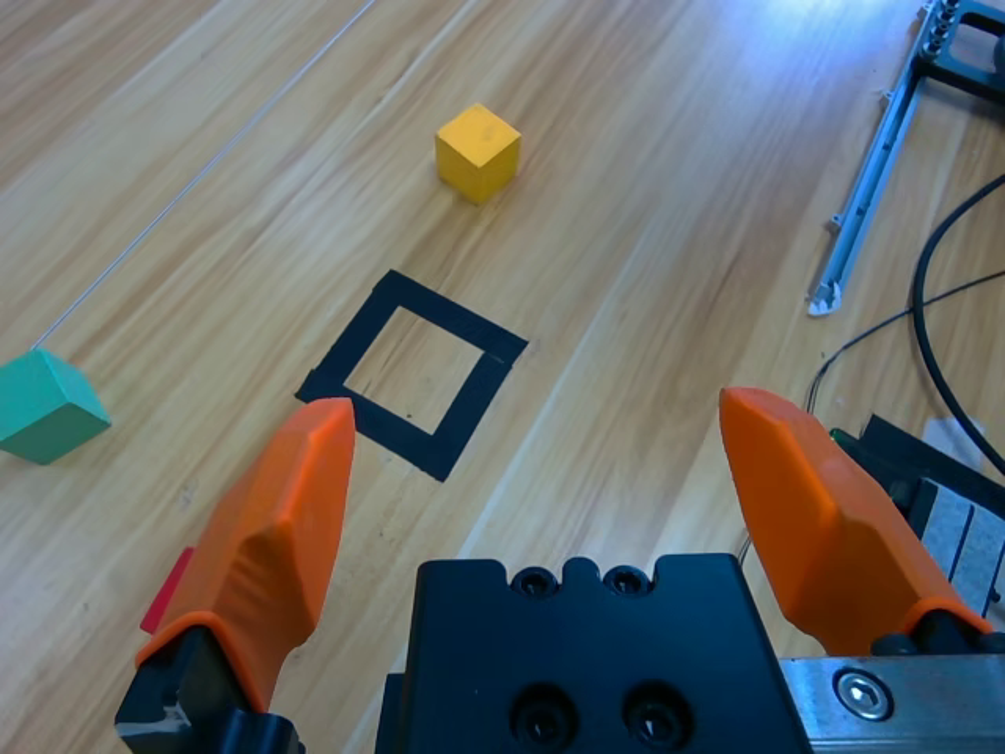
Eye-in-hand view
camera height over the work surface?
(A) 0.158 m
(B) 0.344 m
B
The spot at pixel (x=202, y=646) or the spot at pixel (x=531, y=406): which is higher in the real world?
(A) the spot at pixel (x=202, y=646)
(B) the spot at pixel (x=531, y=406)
A
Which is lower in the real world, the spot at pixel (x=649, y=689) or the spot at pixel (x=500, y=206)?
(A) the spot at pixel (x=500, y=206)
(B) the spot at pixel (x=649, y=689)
A
